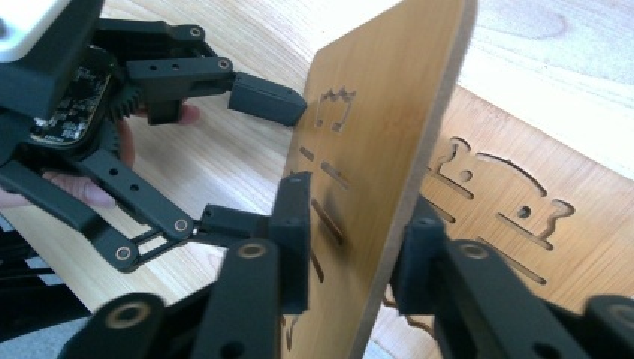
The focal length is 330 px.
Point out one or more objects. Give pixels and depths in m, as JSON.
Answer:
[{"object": "raised slotted wooden panel", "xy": [374, 150], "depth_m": 0.079}]

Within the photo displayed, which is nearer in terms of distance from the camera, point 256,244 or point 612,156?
point 256,244

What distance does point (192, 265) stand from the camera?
0.792 feet

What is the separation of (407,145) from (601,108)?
14.0 cm

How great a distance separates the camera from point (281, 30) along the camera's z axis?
7.90 inches

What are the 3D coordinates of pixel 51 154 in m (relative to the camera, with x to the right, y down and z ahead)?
(-0.106, -0.010, 0.129)

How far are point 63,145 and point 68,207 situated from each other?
2.4 centimetres

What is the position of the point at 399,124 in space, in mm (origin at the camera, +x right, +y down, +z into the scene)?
(18, -12, 70)

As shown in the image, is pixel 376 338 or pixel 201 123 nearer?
pixel 376 338

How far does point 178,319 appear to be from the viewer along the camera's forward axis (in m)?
0.060

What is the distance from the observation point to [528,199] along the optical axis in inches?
6.02

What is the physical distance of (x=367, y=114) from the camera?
0.087m

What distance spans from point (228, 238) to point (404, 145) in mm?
99

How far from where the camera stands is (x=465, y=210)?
16.3 cm

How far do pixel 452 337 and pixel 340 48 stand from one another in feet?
0.376

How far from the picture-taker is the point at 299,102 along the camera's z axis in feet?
0.585

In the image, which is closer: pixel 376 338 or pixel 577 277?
pixel 577 277

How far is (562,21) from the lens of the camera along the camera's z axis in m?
0.150
